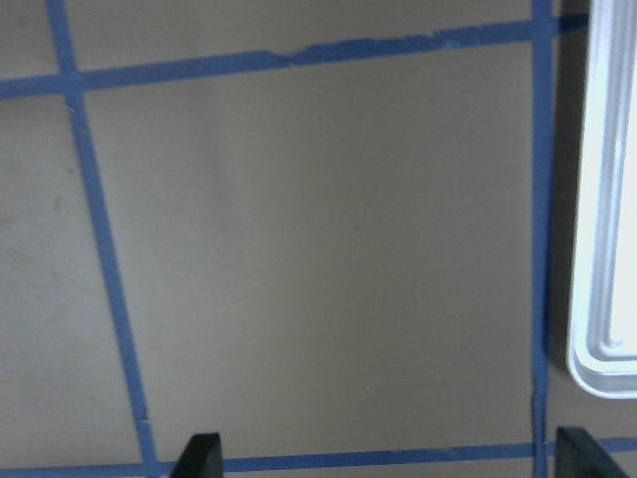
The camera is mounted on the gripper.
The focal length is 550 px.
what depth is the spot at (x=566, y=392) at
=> Approximately 31.2 centimetres
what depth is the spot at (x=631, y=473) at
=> Approximately 32.3 centimetres
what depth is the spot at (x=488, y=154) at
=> Approximately 28.1 centimetres
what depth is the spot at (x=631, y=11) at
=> Approximately 25.4 centimetres
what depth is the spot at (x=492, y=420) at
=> Approximately 32.2 centimetres
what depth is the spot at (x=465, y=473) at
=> Approximately 33.4 centimetres
